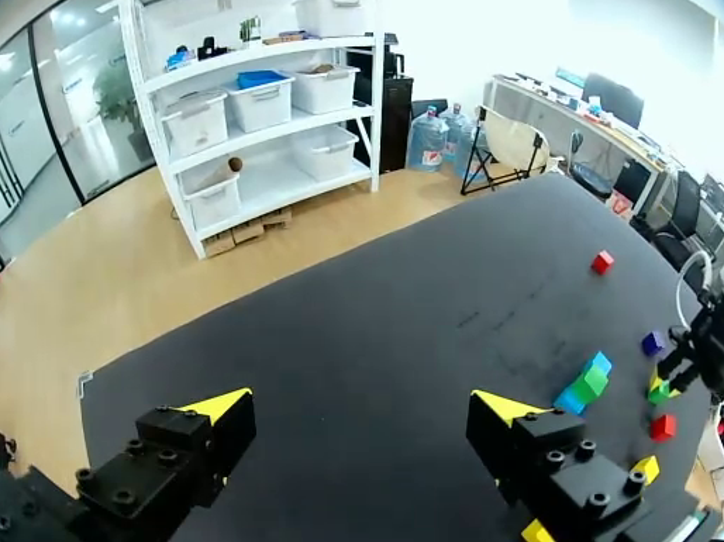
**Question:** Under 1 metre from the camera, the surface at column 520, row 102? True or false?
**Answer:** false

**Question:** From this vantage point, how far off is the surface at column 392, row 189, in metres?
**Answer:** I'd estimate 1.86 metres.

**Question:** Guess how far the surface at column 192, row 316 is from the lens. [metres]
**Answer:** About 1.18 metres from the camera.

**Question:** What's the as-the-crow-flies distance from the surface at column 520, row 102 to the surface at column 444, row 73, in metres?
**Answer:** Straight line: 1.10 metres.

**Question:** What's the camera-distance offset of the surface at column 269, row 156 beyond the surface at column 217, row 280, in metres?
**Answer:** Close to 0.45 metres.

